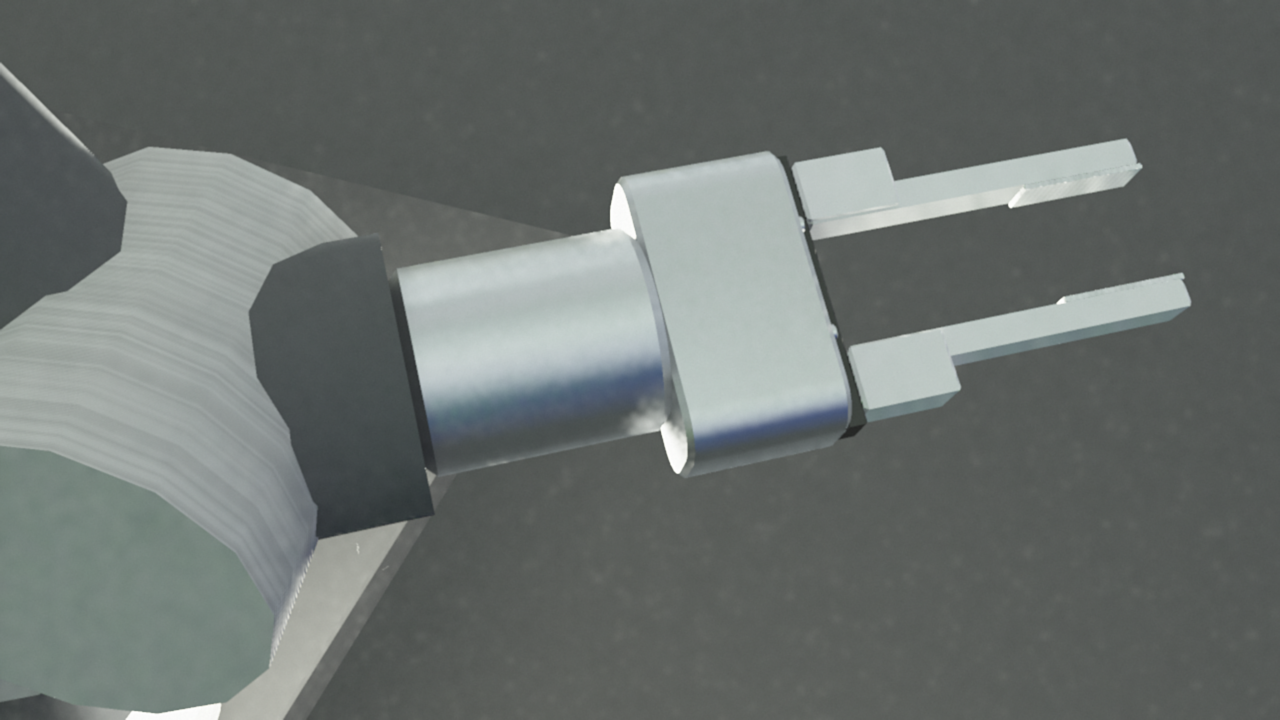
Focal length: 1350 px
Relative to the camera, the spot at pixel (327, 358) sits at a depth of 33.9 centimeters.
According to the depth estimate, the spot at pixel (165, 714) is 67.4 centimeters from the camera.
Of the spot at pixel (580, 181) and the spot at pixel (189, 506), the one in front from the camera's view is the spot at pixel (189, 506).
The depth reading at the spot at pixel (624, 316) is 36.2 centimeters.
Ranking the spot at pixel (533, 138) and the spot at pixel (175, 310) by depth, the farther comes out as the spot at pixel (533, 138).
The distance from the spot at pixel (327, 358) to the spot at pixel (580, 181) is 232.0 centimeters.
